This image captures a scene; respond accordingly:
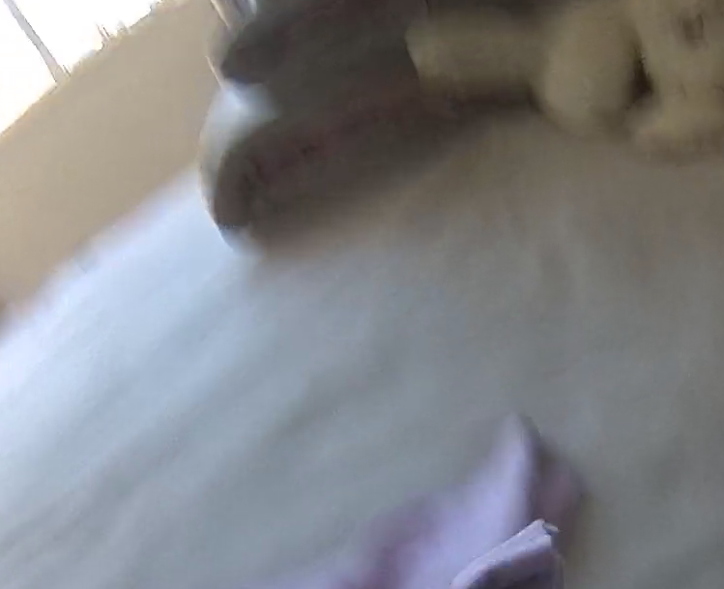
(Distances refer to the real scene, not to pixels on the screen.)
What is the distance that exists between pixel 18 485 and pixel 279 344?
33.7 cm

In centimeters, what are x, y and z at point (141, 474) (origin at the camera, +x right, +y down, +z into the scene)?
(-16.0, 12.2, 48.8)

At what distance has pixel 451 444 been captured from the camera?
0.321 meters

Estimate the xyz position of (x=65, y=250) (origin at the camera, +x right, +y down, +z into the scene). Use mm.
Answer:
(-1109, -203, 2544)

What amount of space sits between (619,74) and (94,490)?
49.4cm

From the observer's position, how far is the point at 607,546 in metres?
0.226

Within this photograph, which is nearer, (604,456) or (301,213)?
(604,456)

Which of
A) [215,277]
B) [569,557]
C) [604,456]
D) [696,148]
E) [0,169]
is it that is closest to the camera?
[569,557]

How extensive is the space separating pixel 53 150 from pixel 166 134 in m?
0.427

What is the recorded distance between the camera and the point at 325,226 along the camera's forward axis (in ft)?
2.200

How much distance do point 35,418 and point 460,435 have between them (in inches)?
25.23

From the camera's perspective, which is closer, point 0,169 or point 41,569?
point 41,569

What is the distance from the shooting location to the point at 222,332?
606mm

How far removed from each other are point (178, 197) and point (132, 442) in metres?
0.906

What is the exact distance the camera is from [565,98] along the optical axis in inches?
19.90

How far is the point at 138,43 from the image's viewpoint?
2.337 m

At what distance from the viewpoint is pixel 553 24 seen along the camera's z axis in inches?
21.33

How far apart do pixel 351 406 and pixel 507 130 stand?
32.6 cm

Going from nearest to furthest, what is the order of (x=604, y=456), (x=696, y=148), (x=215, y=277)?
(x=604, y=456) < (x=696, y=148) < (x=215, y=277)

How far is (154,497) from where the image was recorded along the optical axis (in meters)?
0.449

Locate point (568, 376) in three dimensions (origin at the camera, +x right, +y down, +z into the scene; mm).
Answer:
(93, 36, 314)

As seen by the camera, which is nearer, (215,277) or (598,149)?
(598,149)

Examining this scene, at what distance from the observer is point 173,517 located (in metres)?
0.414
